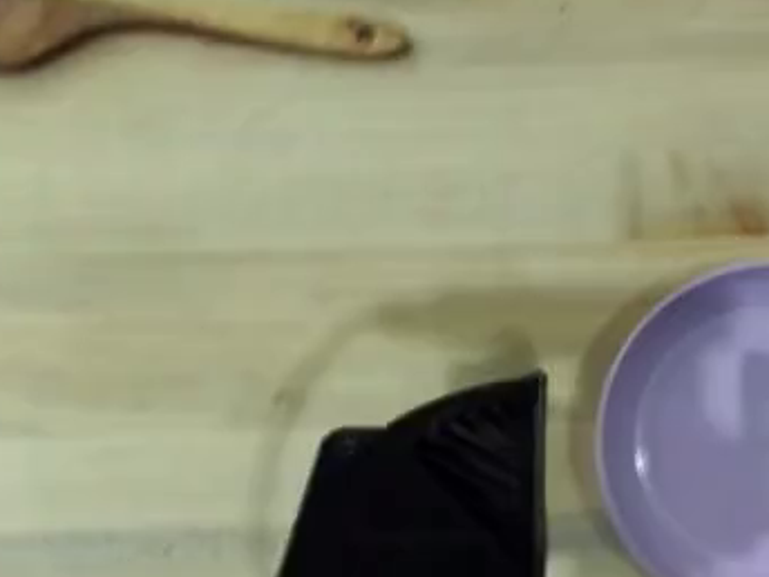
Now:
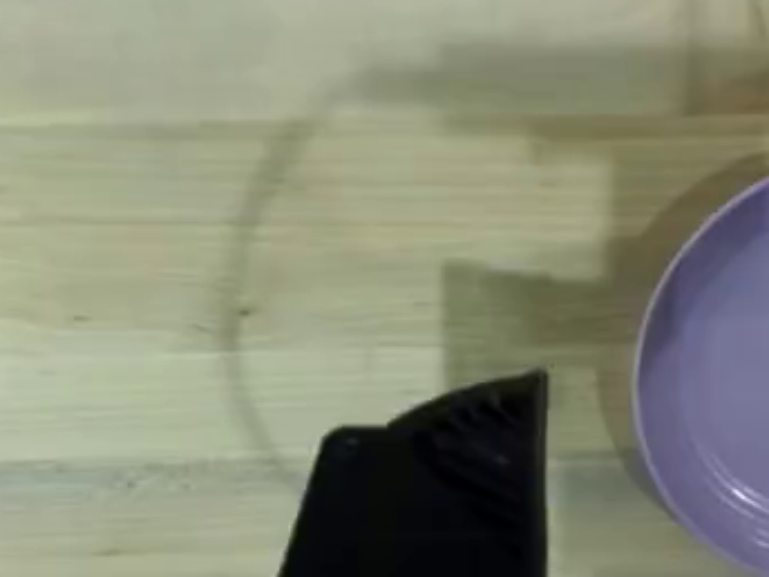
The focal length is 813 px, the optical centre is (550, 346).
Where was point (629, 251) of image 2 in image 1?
[588, 348]
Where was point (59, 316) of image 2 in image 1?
[125, 404]
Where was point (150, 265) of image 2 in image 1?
[205, 360]
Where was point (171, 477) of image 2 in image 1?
[205, 542]
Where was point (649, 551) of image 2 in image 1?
out of view
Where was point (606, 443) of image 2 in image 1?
[577, 506]
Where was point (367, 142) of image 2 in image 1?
[385, 262]
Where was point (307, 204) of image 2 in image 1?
[335, 311]
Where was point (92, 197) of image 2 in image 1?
[163, 307]
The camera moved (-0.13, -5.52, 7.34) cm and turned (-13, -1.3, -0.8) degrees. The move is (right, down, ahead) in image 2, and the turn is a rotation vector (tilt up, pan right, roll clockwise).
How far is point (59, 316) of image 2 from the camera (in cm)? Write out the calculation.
In image 1: (125, 404)
Lens distortion: small
Without the rotation = (125, 404) rotated by (13, 1.3, 0.8) degrees = (145, 213)
Parallax in y = 213 - 316 = -103 px
Pixels from centre = 213 - 346 = -133 px
Depth = (focal length * move down - pixels from centre * move ahead) / parallax = (813 * (-5.52) - (-133) * 7.34) / (-103) = (-4487.76 - (-976.22)) / (-103) = -3511.54 / (-103) = 34.1 cm
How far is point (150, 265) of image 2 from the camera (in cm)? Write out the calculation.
In image 1: (205, 360)
Lens distortion: small
Without the rotation = (205, 360) rotated by (13, 1.3, 0.8) degrees = (220, 169)
Parallax in y = 169 - 265 = -96 px
Pixels from centre = 169 - 346 = -177 px
Depth = (focal length * move down - pixels from centre * move ahead) / parallax = (813 * (-5.52) - (-177) * 7.34) / (-96) = (-4487.76 - (-1299.18)) / (-96) = -3188.58 / (-96) = 33.2 cm
